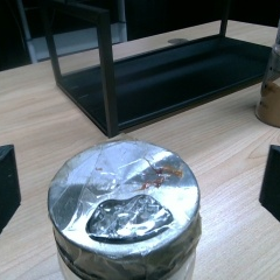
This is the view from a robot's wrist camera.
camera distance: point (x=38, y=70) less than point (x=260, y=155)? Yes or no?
No
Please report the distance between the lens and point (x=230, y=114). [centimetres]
29.6 cm
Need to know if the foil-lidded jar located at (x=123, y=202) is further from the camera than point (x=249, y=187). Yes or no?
No
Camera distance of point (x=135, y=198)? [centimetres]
8.4 cm
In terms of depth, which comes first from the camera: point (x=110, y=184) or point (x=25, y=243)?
Point (x=110, y=184)
